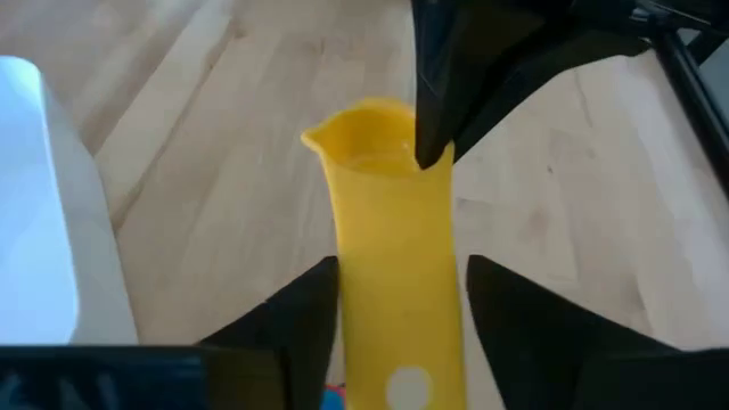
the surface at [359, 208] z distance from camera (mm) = 118
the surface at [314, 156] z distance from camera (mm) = 305
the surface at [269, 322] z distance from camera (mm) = 65
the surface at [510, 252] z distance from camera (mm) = 278
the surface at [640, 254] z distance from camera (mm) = 290
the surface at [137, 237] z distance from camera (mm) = 249
